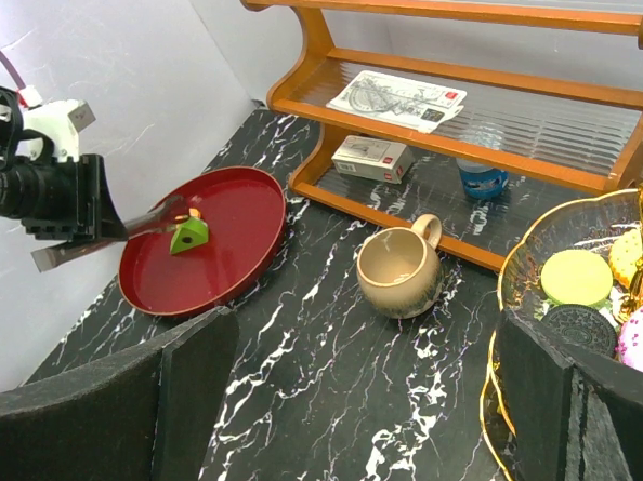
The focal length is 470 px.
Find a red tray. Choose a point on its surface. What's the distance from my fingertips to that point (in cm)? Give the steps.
Where the fingertips would meet: pixel (363, 317), depth: about 14.9 cm
Red tray: pixel (172, 284), depth: about 74.6 cm
Ahead = object depth - fingertip depth = 74.6 - 14.9 = 59.7 cm
Right of the fingertips: about -33.6 cm
Down from the fingertips: about 1.8 cm
Total distance = sqrt(ahead^2 + right^2 + down^2) = sqrt(59.7^2 + (-33.6)^2 + 1.8^2) = 68.5 cm
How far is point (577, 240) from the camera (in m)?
0.317
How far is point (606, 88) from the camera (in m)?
0.504
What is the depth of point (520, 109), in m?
0.533
